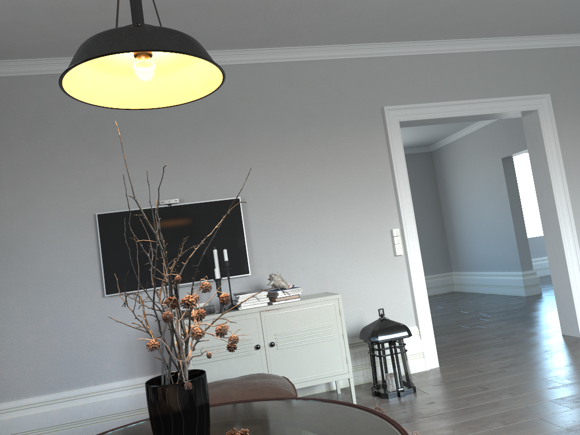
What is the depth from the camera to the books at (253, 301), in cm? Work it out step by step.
Edges: (234, 301), (268, 301)
True span across the view ≈ 23.8 cm
Span in pixels = 268 - 234 = 34 px
Focal length ≈ 500 px
Distance = focal length · true span / span in pixels = 500 · 23.8 / 34 = 350.0 cm
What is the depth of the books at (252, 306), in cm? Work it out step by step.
Edges: (238, 307), (267, 302)
True span across the view ≈ 20.8 cm
Span in pixels = √((267 - 238)² + (307 - 302)²) = 29 px
Distance = focal length · true span / span in pixels = 500 · 20.8 / 29 = 358.6 cm
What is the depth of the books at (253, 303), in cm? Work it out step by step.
Edges: (237, 305), (268, 300)
True span across the view ≈ 22.2 cm
Span in pixels = √((268 - 237)² + (305 - 300)²) = 31 px
Distance = focal length · true span / span in pixels = 500 · 22.2 / 31 = 358.1 cm
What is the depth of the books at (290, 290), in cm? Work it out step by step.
Edges: (268, 292), (302, 290)
True span across the view ≈ 24.4 cm
Span in pixels = √((302 - 268)² + (292 - 290)²) = 34 px
Distance = focal length · true span / span in pixels = 500 · 24.4 / 34 = 358.8 cm
